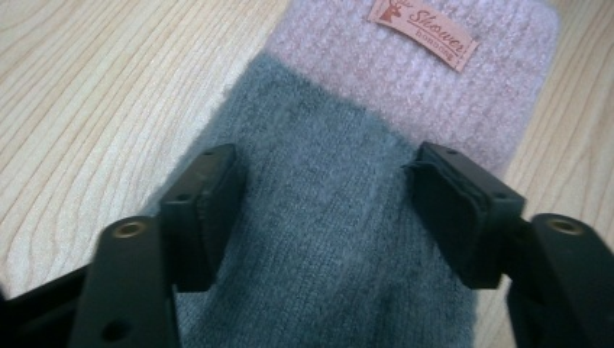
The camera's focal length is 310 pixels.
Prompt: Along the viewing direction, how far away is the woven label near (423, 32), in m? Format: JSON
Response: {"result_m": 0.11}

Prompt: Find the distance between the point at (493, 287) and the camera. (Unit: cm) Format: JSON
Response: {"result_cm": 7}

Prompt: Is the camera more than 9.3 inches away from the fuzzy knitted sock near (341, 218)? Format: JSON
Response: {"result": false}

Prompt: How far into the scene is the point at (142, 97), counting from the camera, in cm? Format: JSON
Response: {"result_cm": 12}

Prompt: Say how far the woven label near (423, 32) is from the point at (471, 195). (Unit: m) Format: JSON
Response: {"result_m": 0.07}

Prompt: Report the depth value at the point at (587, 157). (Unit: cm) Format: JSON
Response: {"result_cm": 12}

